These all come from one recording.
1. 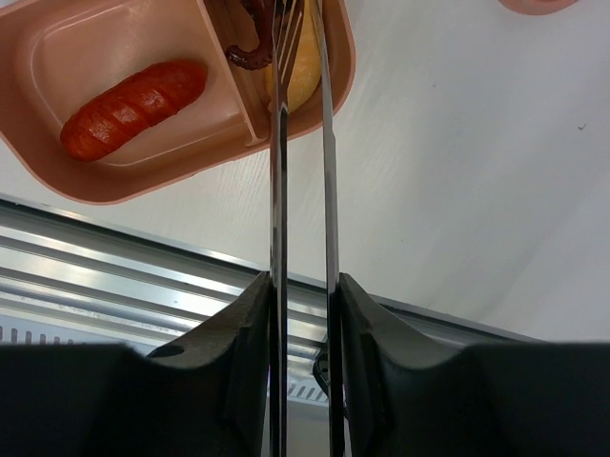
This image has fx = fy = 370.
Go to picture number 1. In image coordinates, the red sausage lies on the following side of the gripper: left.
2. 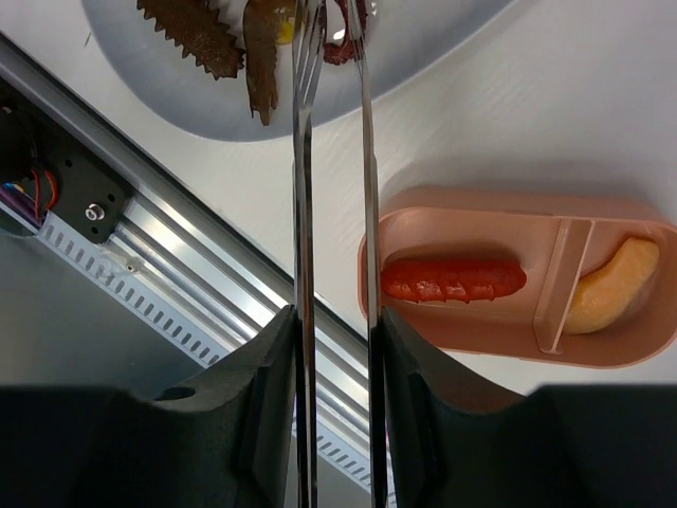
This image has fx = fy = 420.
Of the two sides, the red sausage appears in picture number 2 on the right.
